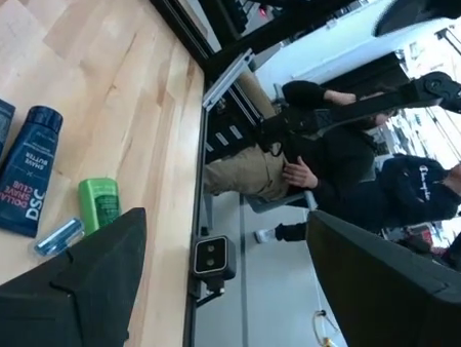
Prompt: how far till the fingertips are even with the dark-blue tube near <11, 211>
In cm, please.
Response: I'd say 11.8 centimeters.

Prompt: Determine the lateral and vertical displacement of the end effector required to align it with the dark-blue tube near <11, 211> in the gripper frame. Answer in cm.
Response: You'd move 14.7 centimeters to the left and 5.9 centimeters down.

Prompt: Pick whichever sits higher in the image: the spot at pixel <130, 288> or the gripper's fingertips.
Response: The gripper's fingertips are higher in the image.

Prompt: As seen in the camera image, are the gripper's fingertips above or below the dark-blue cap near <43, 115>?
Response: The gripper's fingertips appear below the dark-blue cap near <43, 115> in the camera image.

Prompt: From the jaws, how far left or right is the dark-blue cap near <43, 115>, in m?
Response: I'd say 0.137 meters to the left.

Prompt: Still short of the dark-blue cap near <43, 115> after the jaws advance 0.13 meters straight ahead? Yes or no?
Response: yes

